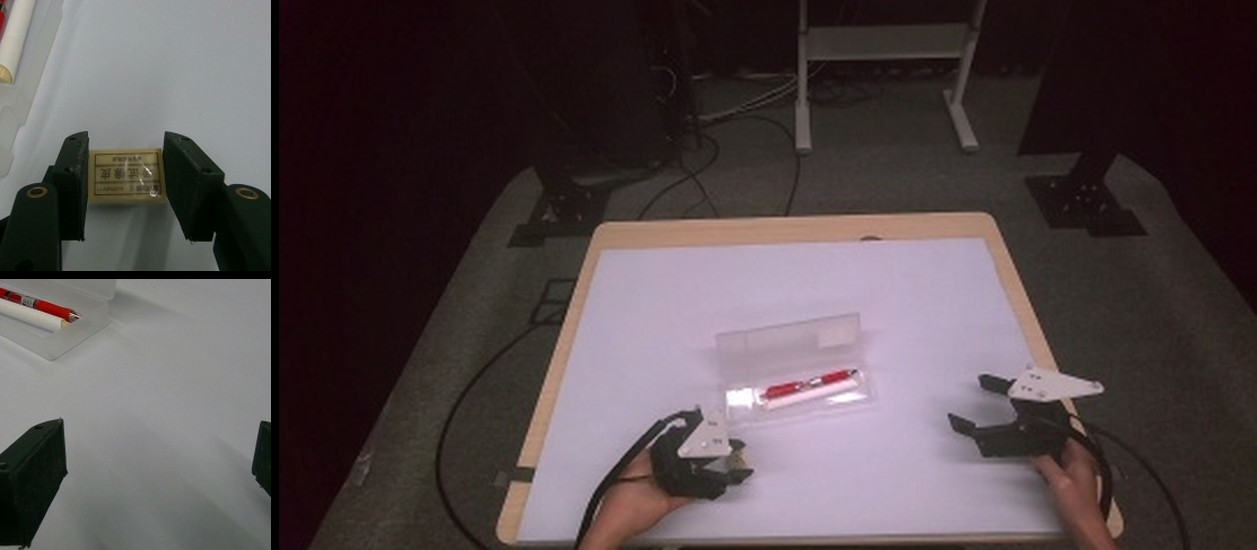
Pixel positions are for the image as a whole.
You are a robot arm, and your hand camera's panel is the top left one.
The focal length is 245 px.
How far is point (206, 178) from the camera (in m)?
0.07
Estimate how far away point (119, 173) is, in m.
0.09
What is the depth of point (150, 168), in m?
0.09
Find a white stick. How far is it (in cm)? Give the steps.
Position in the image: (12, 39)
Edge pixels: (2, 37), (24, 43)
Size in pixels = √((24 - 2)² + (43 - 37)²) = 23 px
True size ≈ 1.3 cm
Distance from the camera = focal length · true size / size in pixels = 245 · 1.3 / 23 = 13.8 cm
